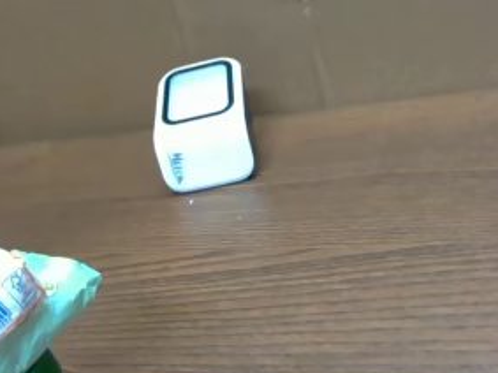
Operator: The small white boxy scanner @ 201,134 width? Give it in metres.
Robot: Roughly 0.091 metres.
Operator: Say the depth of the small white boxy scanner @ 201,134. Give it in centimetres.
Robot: Roughly 53.0 centimetres.
